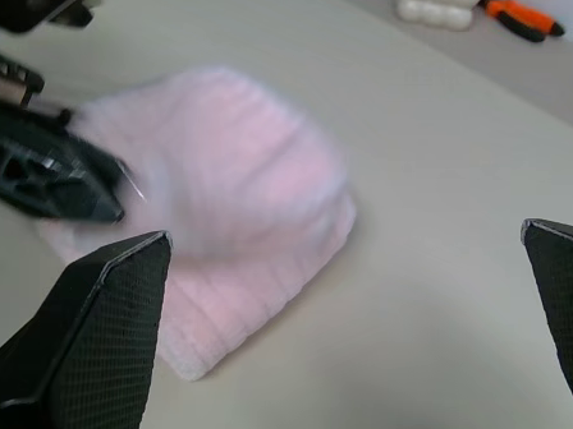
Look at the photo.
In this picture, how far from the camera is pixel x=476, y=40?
It's about 54.9 centimeters away.

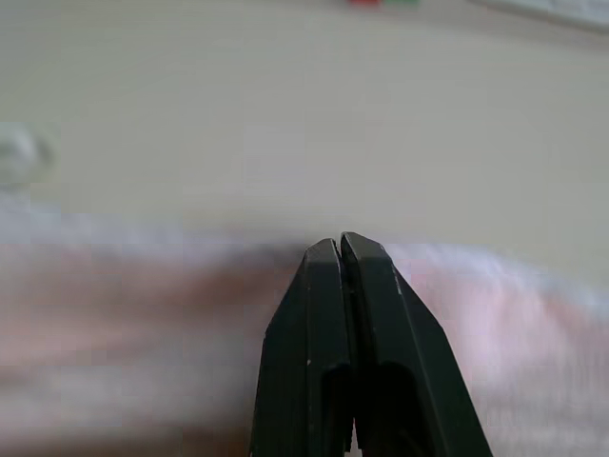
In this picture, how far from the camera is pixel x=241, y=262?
It's about 10.6 centimeters away.

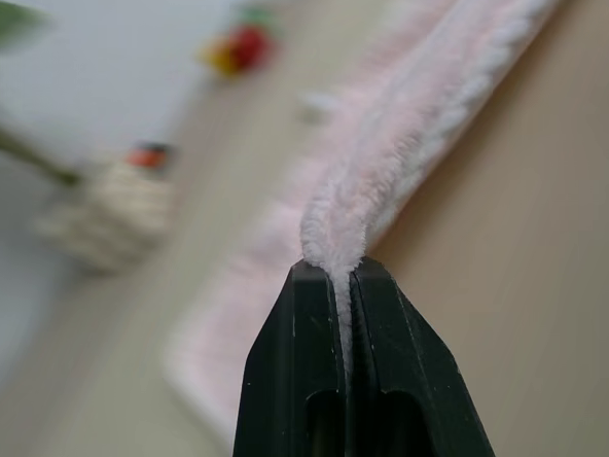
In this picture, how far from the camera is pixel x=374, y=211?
It's about 9.6 centimeters away.

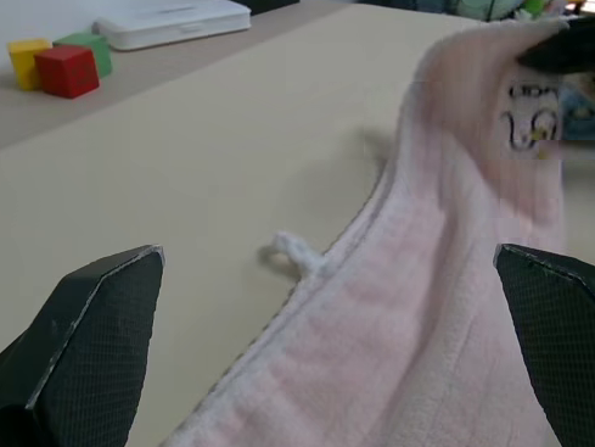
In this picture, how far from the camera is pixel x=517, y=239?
It's about 27.5 centimeters away.

